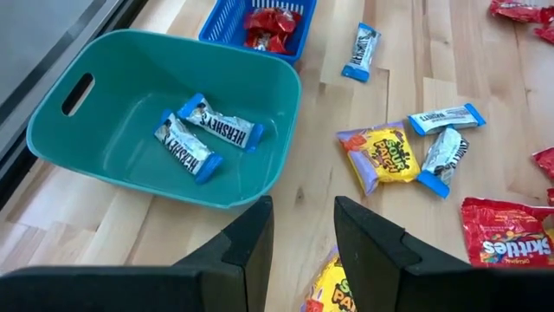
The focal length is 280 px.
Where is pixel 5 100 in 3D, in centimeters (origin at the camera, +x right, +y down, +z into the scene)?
(-129.5, -27.3, 131.4)

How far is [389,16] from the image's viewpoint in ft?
1.359

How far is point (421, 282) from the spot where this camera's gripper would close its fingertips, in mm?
60

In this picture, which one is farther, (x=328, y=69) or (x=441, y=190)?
(x=328, y=69)

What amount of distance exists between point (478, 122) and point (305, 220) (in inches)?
9.11

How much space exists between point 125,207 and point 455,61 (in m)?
0.441

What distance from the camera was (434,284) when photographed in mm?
48

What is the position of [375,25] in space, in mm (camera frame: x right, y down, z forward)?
(139, -193, 404)

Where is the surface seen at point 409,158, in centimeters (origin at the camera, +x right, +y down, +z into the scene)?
(13.8, -0.1, 29.5)

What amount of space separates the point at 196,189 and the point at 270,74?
0.133 metres

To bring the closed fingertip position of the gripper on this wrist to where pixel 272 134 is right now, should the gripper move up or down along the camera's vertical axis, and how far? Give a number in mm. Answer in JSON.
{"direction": "up", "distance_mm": 45}

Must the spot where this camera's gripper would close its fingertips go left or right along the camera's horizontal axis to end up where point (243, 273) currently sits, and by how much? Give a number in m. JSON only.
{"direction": "left", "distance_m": 0.017}

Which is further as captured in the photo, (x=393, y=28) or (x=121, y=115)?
(x=393, y=28)

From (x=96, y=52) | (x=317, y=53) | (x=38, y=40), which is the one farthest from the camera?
(x=38, y=40)

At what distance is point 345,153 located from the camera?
0.306 m

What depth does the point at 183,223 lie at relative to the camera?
0.873 feet

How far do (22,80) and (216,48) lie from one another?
167.0cm

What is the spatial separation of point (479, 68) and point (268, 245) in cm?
42.2

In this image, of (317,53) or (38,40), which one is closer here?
(317,53)

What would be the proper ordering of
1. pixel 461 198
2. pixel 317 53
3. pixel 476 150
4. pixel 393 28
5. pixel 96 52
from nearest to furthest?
pixel 96 52
pixel 461 198
pixel 476 150
pixel 317 53
pixel 393 28

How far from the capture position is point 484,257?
0.852ft

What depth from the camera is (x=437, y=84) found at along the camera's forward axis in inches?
14.09

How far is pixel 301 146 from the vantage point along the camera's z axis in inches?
12.17

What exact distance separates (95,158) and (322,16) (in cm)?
34.6

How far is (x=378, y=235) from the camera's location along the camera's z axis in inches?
2.86

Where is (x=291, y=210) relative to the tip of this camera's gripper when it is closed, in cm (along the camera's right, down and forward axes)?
(0.2, 3.1, 16.7)

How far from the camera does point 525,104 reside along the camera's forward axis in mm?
348
